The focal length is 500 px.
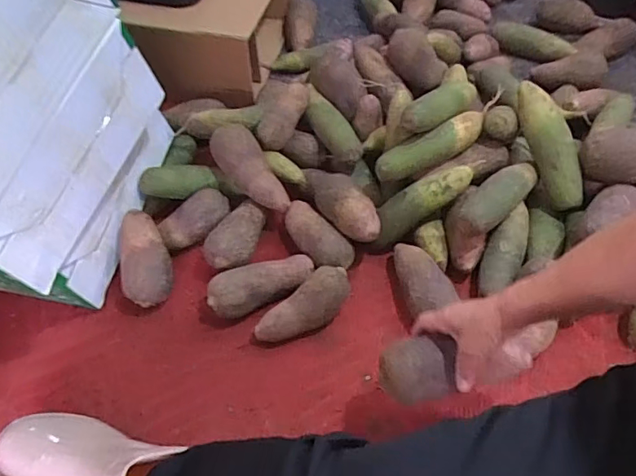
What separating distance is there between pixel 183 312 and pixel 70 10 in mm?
436

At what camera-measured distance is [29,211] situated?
1.915 feet

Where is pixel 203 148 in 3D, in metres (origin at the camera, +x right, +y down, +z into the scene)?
(-0.225, -0.176, 0.984)

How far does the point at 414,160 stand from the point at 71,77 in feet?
1.61

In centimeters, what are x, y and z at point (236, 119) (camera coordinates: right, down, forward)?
(-14.4, -20.8, 87.9)

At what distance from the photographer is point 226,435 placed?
0.66m

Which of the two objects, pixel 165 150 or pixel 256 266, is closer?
pixel 256 266

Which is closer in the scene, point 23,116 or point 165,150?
point 23,116

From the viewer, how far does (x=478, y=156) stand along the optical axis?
834 mm

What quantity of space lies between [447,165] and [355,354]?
0.34m

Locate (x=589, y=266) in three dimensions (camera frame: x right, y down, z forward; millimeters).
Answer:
(238, 25, 440)

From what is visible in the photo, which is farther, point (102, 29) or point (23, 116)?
point (102, 29)

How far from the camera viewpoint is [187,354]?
0.74m

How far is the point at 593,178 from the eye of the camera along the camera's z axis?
0.78 meters

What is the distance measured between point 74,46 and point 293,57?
554 millimetres

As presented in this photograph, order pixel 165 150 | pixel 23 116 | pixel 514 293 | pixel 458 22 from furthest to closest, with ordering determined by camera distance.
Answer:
pixel 458 22
pixel 165 150
pixel 23 116
pixel 514 293

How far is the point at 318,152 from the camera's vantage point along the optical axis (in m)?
0.89

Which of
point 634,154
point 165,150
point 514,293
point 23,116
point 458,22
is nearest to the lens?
point 514,293

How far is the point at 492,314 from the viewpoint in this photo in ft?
1.70

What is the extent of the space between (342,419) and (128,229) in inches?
16.97

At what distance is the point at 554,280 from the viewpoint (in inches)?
18.41

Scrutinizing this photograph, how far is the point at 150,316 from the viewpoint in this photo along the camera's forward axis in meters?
0.78

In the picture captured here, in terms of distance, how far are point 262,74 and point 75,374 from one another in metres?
0.72
